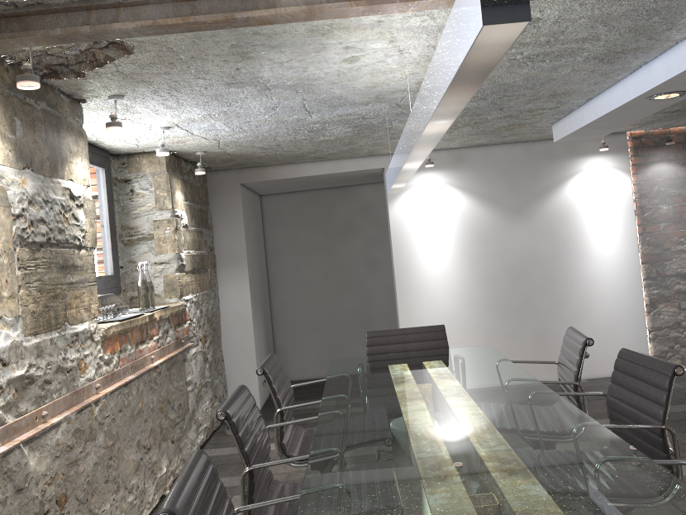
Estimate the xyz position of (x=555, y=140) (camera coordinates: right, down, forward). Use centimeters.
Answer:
(163, -90, 556)

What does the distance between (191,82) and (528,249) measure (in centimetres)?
400

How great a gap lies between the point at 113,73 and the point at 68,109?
0.40 metres

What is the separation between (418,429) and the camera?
244 centimetres

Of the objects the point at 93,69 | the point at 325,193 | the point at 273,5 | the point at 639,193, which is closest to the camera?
the point at 273,5

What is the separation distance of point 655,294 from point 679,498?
4980 millimetres

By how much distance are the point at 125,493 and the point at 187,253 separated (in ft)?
7.09

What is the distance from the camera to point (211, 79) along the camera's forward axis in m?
3.31

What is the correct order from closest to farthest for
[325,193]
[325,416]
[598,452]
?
[598,452] → [325,416] → [325,193]

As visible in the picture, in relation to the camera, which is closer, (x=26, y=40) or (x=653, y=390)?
(x=26, y=40)

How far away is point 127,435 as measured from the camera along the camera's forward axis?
3.78m

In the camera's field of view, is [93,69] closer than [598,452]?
No

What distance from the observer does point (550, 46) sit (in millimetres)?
3251

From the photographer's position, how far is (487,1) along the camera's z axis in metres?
1.07

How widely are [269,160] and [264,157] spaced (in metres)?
0.22

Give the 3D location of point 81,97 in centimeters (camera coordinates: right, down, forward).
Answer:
(-123, -75, 344)

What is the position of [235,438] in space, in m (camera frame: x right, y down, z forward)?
(-0.35, 0.59, 2.44)

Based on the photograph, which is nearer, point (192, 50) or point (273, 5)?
point (273, 5)

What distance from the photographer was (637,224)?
6420 mm

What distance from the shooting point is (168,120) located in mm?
4134

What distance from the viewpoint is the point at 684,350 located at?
5738 mm

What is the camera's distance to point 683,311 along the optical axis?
569 cm

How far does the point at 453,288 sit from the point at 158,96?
3.66m
